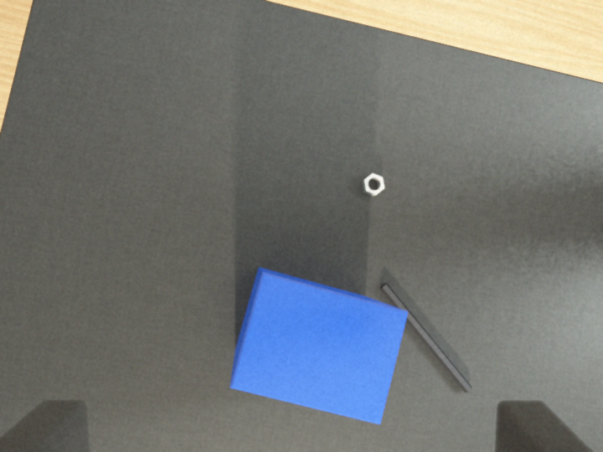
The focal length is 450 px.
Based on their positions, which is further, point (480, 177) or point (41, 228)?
point (480, 177)

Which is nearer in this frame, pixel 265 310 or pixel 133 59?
pixel 265 310

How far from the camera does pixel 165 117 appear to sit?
0.733ft

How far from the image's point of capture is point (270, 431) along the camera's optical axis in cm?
22.0

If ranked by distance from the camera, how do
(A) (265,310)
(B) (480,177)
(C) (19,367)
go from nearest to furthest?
(A) (265,310), (C) (19,367), (B) (480,177)

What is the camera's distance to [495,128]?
9.58 inches

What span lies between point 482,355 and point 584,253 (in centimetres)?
8.0

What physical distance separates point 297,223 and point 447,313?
90 mm

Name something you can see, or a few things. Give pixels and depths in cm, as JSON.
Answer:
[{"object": "block", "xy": [317, 346], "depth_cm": 16.3}, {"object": "nut", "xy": [379, 184], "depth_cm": 23.1}]

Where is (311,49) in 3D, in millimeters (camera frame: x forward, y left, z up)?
(234, -5, 91)

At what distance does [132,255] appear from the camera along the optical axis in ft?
0.71

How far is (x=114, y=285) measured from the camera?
216 mm

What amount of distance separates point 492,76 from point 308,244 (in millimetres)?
136

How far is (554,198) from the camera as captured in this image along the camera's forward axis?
245 mm

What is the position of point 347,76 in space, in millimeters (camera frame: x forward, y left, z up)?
(236, -24, 78)

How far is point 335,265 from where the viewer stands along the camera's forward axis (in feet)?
0.75

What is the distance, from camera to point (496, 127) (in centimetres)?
24.4

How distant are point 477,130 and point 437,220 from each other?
5.4cm
